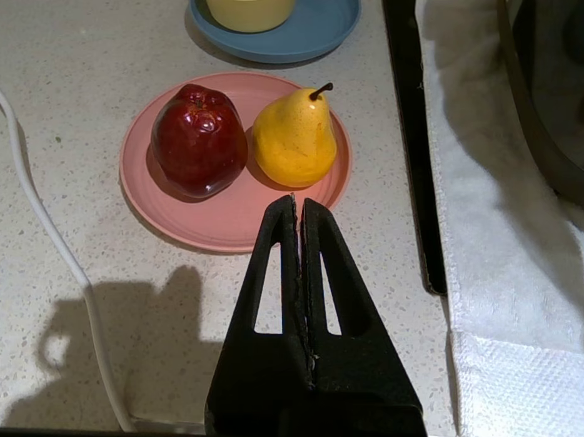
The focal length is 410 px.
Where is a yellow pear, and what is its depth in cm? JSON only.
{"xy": [292, 128], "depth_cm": 30.2}
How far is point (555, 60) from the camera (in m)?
0.313
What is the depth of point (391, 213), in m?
0.352
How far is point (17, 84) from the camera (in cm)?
42.8
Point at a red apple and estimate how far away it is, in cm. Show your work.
Pixel: (198, 132)
Endpoints: (164, 105), (236, 177)
Span in pixels = sqrt((236 - 164)^2 + (177 - 105)^2) = 102 px
True span: about 7.5 cm
Distance = focal length * true span / span in pixels = 410 * 7.5 / 102 = 30.1 cm
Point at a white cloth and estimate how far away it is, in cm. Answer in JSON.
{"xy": [548, 266], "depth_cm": 31.8}
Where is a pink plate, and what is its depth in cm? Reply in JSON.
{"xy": [215, 223], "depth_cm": 34.2}
